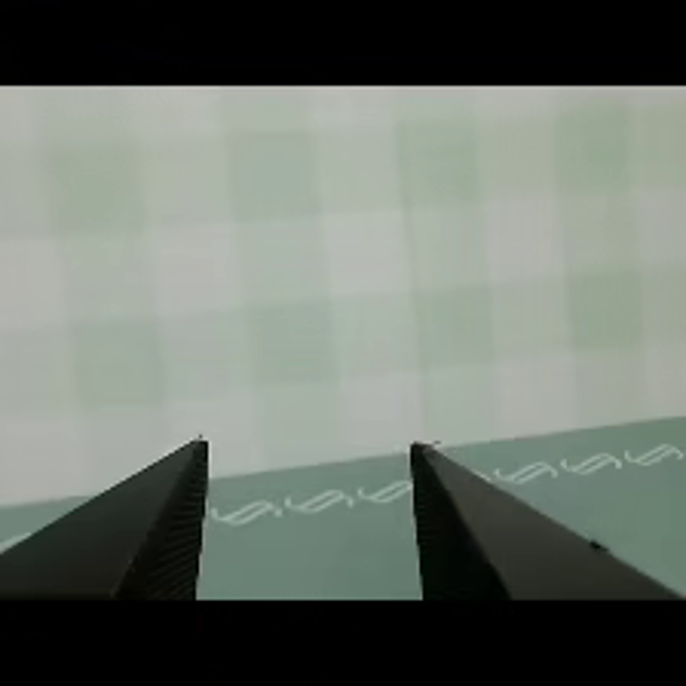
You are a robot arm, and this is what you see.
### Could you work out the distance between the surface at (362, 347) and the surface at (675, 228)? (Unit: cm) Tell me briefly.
Roughly 17.0 centimeters.

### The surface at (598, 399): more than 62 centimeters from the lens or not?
no

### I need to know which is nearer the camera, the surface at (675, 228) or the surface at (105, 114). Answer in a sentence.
The surface at (105, 114) is closer.

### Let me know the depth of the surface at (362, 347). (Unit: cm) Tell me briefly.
About 34.4 centimeters from the camera.

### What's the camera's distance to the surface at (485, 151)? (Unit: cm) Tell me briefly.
About 34.7 centimeters from the camera.

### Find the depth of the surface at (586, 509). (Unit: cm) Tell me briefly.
Estimated at 37.0 centimeters.

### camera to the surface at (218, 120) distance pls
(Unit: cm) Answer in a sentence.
It's about 32.4 centimeters away.

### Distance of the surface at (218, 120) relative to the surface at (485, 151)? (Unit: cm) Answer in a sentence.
That's roughly 12.5 centimeters.

